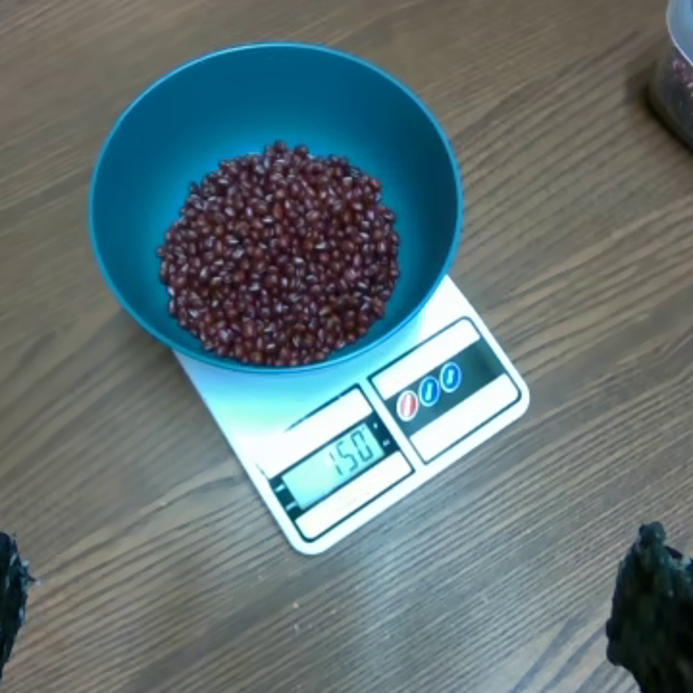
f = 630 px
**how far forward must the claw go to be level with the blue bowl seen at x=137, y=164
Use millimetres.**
Roughly 244 mm.

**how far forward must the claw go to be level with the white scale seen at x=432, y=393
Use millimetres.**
Roughly 223 mm.

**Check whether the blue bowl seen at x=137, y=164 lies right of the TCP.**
Nope.

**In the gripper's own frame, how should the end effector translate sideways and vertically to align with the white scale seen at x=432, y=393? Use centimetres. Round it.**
Go 6 cm right and 10 cm down.

